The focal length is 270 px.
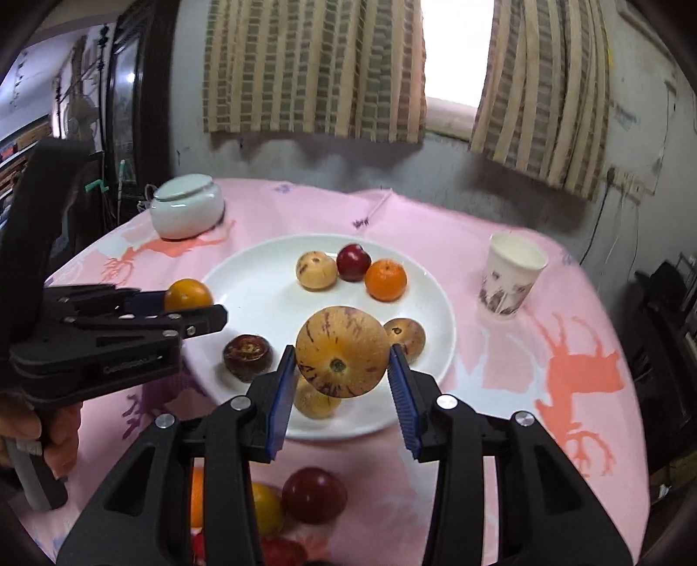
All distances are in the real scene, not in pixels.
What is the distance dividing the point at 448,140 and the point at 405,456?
2.938 ft

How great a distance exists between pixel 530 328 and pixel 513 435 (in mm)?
260

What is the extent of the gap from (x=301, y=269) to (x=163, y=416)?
22.7cm

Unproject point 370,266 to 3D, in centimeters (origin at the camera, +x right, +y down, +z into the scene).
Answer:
(2.7, -2.0, 29.0)

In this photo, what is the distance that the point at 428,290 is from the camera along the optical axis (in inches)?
10.89

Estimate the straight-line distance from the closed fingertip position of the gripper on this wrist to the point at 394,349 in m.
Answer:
0.03

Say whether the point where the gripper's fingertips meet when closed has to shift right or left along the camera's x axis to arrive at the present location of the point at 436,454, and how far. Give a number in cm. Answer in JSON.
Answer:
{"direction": "right", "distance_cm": 2.6}

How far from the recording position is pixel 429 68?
642 mm

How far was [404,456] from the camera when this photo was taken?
0.535 feet

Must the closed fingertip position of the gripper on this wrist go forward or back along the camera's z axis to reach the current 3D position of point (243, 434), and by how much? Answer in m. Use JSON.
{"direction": "back", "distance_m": 0.062}

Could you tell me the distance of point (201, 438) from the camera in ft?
0.21

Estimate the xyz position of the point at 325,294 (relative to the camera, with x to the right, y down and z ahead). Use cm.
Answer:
(-2.2, 1.1, 29.4)

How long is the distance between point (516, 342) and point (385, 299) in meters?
0.15

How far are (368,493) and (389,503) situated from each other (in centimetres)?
1.7

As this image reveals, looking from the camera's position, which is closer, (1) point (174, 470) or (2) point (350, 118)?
(1) point (174, 470)

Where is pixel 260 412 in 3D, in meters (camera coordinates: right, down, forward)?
(-0.028, 0.041, 0.077)

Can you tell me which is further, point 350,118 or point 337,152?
point 337,152

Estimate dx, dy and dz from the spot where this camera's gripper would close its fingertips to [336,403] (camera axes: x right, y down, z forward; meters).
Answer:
(-0.007, 0.046, 0.043)

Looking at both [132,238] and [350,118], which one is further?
[350,118]

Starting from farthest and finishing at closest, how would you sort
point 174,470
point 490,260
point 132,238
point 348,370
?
1. point 132,238
2. point 490,260
3. point 348,370
4. point 174,470

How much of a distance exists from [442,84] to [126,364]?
3.277ft

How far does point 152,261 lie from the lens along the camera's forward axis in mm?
329

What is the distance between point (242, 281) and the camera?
293 millimetres

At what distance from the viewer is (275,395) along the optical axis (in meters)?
0.08

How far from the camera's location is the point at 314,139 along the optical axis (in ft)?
2.97

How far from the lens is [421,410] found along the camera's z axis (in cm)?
7.7

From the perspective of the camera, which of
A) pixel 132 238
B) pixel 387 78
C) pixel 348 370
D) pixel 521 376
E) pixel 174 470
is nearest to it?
pixel 174 470
